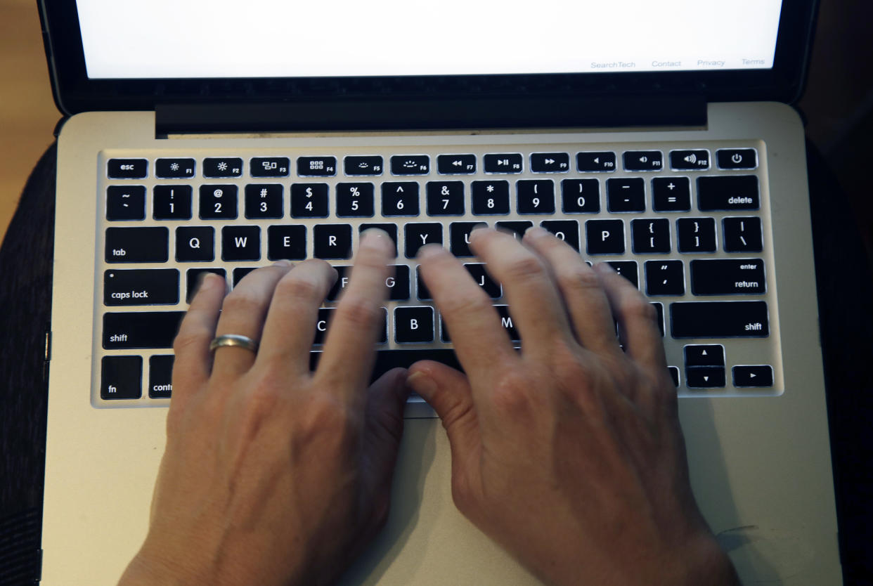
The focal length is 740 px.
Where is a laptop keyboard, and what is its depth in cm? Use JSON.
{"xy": [422, 205], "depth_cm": 30.8}
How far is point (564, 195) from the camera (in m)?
0.310
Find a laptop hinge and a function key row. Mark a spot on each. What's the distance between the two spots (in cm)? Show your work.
Laptop hinge: pixel (435, 115), depth: about 31.5 cm
Function key row: pixel (443, 166), depth: about 31.1 cm
Gap across the image: about 2.3 cm
Depth gap = 31.5 - 31.1 = 0.4 cm
Distance = sqrt(gap across the image^2 + depth gap^2) = sqrt(2.3^2 + 0.4^2) = 2.3 cm
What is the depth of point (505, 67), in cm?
31.1
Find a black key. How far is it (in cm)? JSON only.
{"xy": [720, 320], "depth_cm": 30.1}
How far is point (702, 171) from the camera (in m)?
0.312
